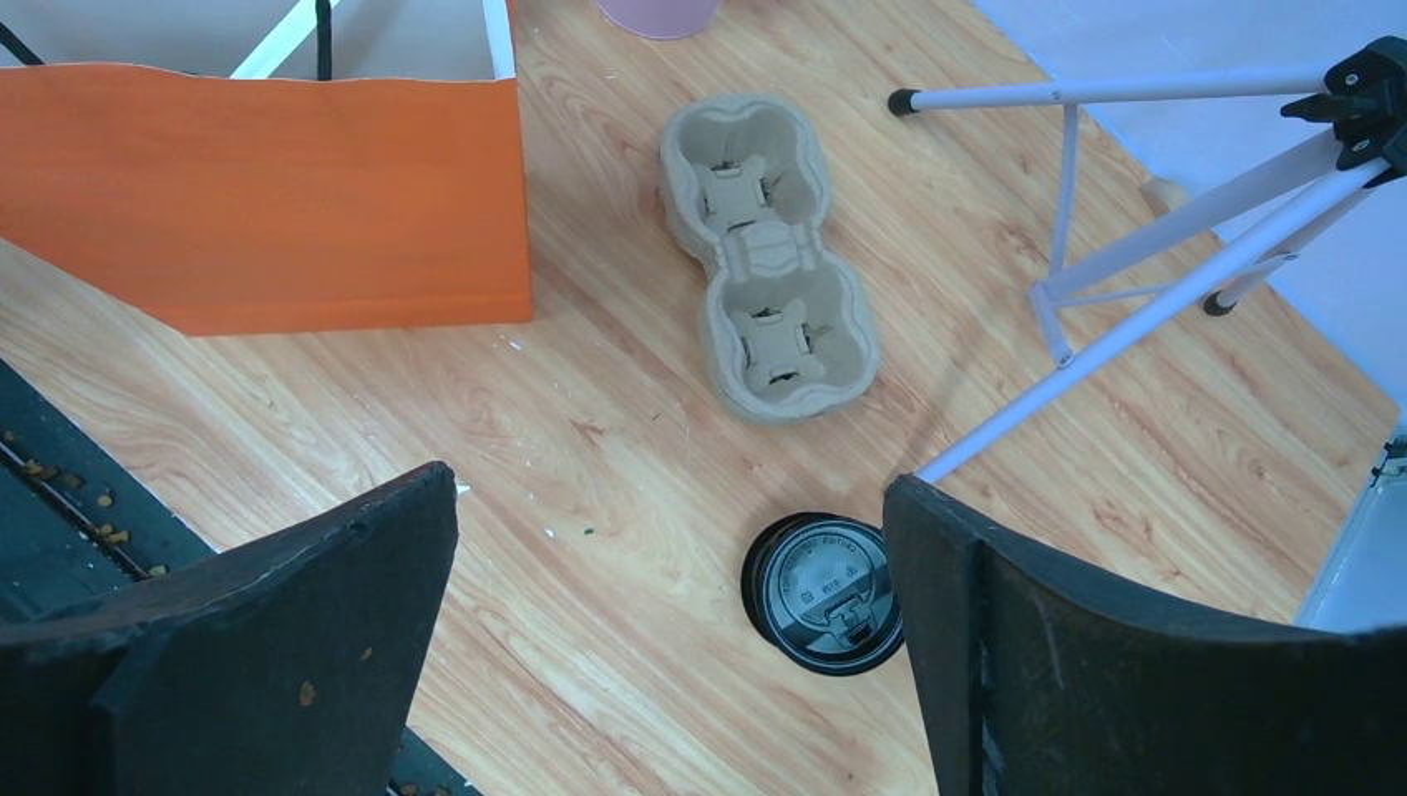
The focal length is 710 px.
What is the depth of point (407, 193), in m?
0.285
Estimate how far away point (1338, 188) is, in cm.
31.1
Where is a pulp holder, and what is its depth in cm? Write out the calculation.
Location: (783, 319)
Opposite edges: (719, 97), (812, 415)
Size in the image = sqrt((812 - 719)**2 + (415 - 97)**2) = 331 px
Real size ~ 21.5 cm
Depth = focal length * real size / size in the image = 710 * 21.5 / 331 = 46.1 cm
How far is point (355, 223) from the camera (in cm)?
30.5
